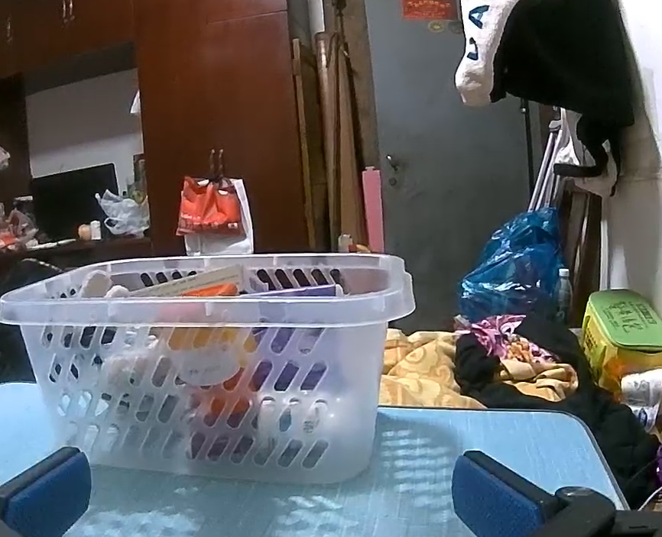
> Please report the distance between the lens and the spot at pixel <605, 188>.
~139.7 cm
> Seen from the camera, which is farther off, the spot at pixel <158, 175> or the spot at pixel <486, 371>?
the spot at pixel <158, 175>
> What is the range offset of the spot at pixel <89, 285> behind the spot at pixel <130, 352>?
~13.1 cm
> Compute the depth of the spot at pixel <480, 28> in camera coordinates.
~120.8 cm
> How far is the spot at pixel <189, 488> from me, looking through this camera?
~35.4 cm
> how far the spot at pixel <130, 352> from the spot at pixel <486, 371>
~97.7 cm
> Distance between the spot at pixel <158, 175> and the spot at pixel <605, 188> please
~198.8 cm
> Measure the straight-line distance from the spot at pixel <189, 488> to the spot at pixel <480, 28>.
~119.4 cm
